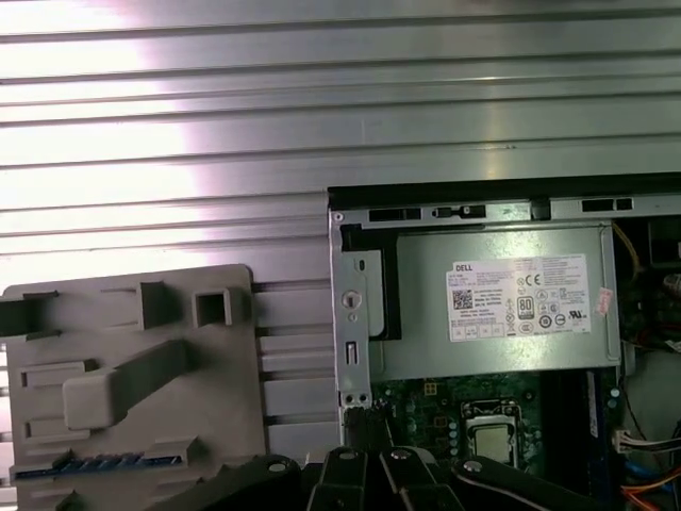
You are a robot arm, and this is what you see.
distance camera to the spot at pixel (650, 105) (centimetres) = 39.2
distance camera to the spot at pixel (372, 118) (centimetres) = 38.7
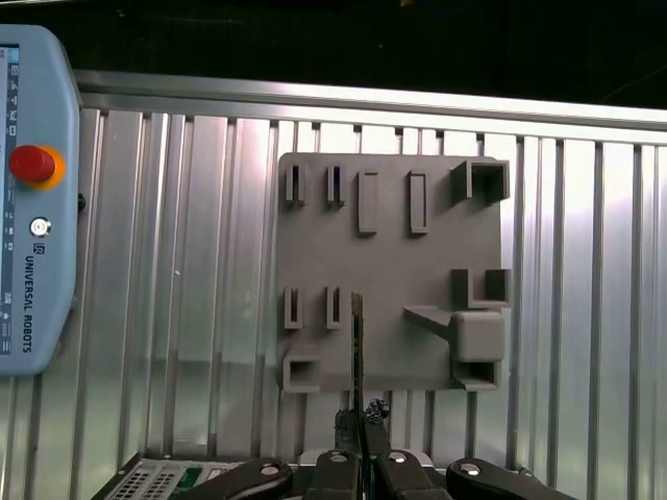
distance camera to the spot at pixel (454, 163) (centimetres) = 38.8
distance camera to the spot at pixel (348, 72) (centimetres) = 118.5
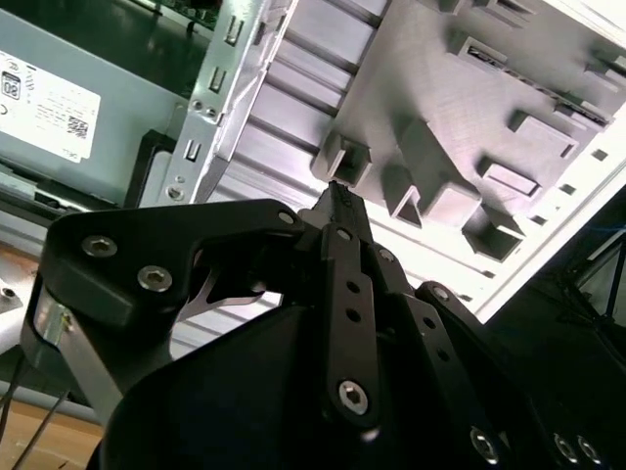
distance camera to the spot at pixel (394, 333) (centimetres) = 9.9
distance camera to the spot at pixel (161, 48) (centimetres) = 28.8
